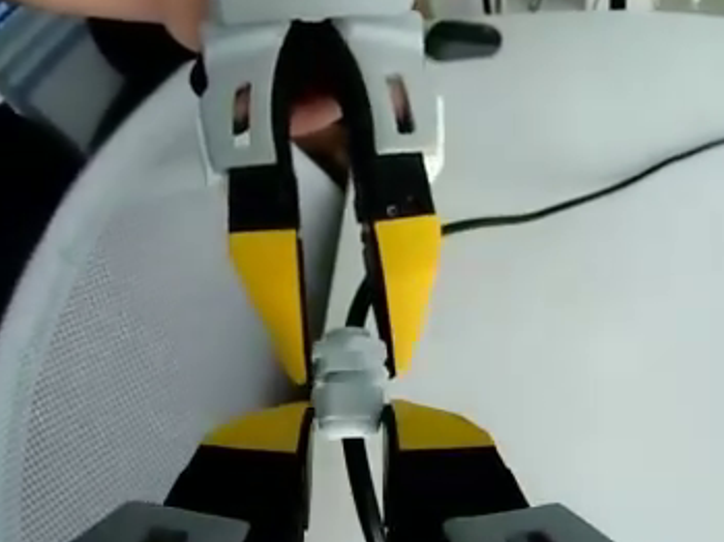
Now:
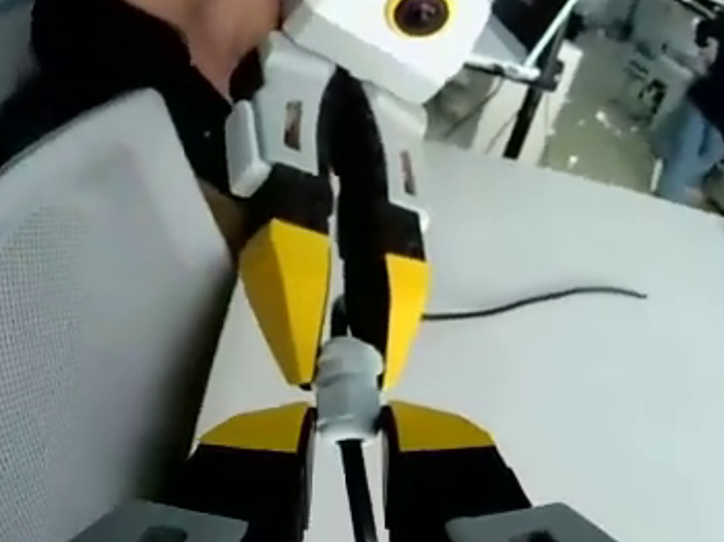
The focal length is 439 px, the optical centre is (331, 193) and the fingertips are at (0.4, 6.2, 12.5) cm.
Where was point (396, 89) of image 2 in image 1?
[367, 11]
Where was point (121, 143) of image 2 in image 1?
[172, 128]
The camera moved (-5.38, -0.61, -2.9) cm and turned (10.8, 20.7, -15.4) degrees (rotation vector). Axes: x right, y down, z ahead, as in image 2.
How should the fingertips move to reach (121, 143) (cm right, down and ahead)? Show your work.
Match in image 1: (172, 128)
Lens distortion: too large to triangulate
Depth by eye ≈ 30.2 cm
Right of the camera ≈ -15.8 cm
Down from the camera ≈ -3.7 cm
From the fingertips = (right, down, depth) - fingertips = (-15.8, -3.7, 30.2) - (0.4, 6.2, 12.5) = (-16.2, -9.9, 17.7) cm
If I closed now, would that point be between the fingertips? no
